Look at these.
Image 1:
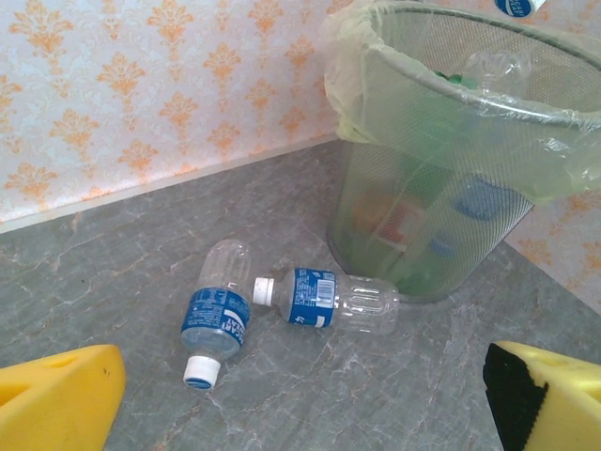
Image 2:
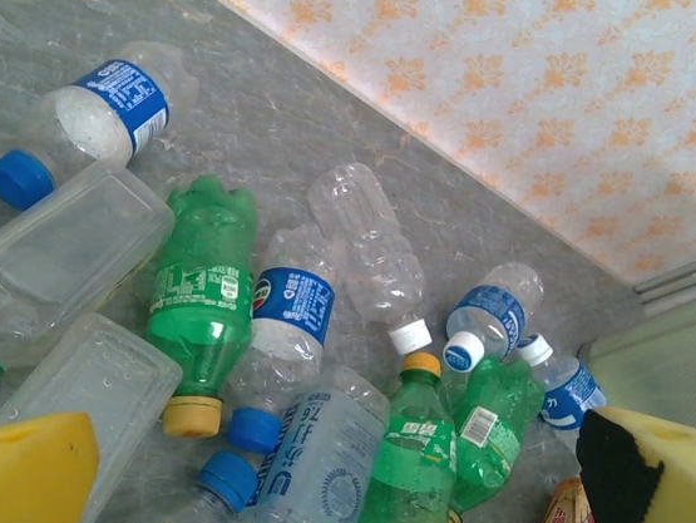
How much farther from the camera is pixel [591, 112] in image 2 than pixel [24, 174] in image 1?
0.154 m
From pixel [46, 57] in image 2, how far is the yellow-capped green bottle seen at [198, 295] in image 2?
Roughly 0.225 m
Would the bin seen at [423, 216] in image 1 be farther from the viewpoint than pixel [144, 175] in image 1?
No
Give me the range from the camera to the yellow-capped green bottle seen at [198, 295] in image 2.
Roughly 0.273 m
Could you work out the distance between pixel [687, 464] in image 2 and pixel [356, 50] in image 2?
Roughly 0.585 m
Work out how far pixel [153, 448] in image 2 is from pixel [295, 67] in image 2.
Roughly 0.410 m
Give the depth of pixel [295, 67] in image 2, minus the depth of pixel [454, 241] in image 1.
0.141 m
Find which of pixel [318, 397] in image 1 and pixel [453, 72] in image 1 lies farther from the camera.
Pixel [453, 72] in image 1
